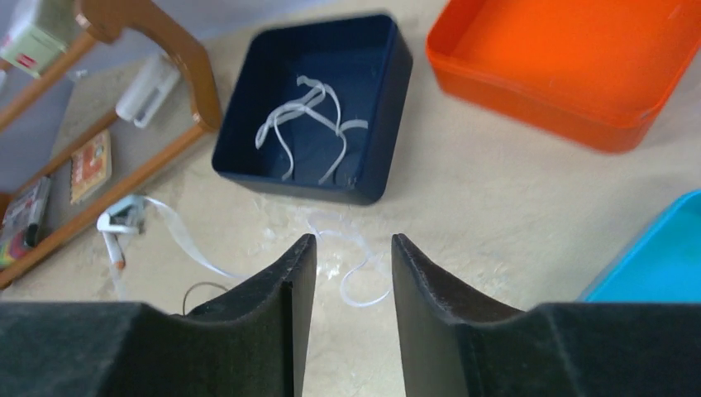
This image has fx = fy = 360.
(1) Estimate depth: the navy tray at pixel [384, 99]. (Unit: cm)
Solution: About 33.1 centimetres.
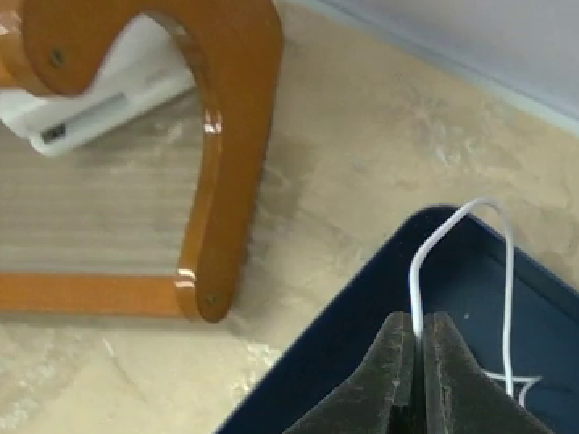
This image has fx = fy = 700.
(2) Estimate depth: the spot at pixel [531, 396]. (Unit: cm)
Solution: About 30.6 centimetres.
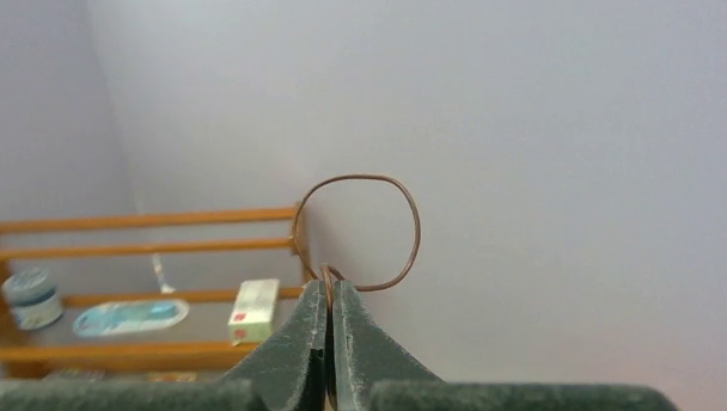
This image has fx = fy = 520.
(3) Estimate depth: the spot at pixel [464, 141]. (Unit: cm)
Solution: About 60.0 centimetres.
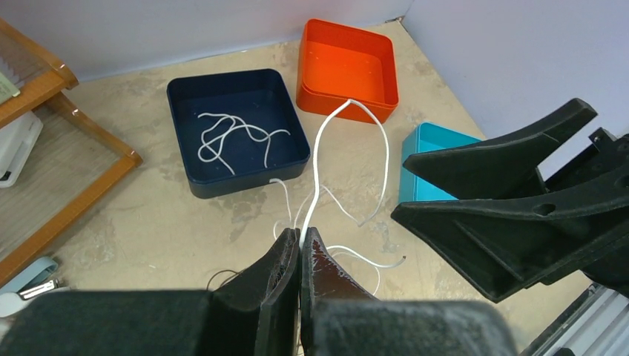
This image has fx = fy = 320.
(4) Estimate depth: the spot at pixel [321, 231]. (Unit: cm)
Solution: About 50.8 centimetres.
